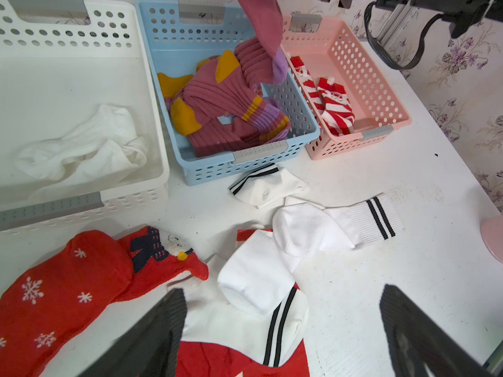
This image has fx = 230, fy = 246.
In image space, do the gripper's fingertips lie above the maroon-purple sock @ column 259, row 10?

no

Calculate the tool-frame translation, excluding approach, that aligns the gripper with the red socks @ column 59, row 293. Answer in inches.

left: 8.8 inches and down: 4.7 inches

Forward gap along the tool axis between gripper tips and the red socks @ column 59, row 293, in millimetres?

approximately 90 millimetres

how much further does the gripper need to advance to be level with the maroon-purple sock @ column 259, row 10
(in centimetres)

approximately 27.2 centimetres

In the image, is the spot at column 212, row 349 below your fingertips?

yes

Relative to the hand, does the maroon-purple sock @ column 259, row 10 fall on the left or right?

left

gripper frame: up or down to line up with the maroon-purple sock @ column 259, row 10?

up

